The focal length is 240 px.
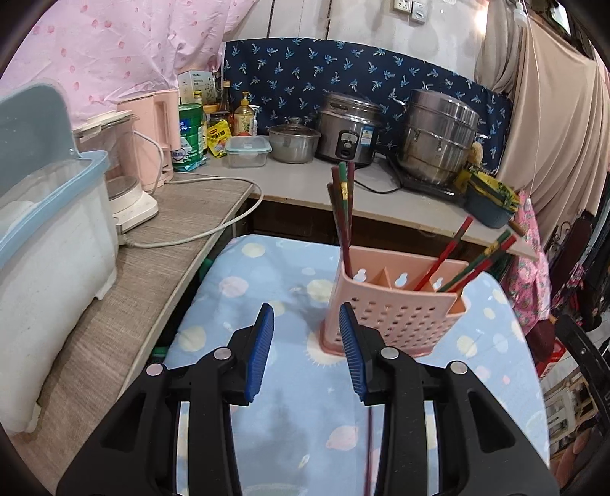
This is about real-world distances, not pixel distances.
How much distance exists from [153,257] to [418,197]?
0.76 m

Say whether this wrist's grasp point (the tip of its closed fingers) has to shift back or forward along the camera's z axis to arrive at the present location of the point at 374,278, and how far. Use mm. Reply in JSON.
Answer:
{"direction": "forward", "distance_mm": 158}

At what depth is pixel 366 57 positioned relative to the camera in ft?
2.43

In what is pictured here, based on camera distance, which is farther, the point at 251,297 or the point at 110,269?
the point at 251,297

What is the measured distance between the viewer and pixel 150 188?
476mm

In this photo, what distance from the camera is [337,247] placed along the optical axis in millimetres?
499

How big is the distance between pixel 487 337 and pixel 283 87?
116.2cm

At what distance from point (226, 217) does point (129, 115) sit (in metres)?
0.29

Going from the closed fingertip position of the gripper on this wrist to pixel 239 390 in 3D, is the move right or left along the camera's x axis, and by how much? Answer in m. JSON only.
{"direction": "left", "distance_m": 0.021}

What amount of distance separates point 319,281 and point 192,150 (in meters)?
0.55

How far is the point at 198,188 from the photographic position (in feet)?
1.67

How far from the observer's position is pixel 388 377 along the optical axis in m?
0.07

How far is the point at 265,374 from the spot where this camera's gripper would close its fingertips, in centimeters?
19.6

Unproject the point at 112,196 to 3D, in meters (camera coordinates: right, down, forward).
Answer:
(-0.374, -0.098, 0.332)

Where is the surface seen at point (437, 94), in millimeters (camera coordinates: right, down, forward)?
(427, -492, 549)

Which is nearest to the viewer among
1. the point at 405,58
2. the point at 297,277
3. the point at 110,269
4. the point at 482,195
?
the point at 110,269

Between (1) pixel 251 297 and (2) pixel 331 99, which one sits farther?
(2) pixel 331 99

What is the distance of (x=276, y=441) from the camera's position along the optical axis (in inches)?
7.86

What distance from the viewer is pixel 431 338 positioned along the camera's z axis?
0.919ft

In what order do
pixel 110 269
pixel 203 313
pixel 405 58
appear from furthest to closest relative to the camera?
pixel 405 58 > pixel 203 313 > pixel 110 269

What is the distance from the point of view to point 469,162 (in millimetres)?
756

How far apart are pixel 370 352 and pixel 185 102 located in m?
1.03

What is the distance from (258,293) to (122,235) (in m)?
0.26

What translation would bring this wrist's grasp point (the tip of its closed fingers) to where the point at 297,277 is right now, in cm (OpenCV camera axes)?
(-1.4, 2.0, 28.5)

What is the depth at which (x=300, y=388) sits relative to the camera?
0.850 feet

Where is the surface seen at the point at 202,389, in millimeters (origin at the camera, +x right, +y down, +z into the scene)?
(-31, 43, 57)

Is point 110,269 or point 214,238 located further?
point 214,238
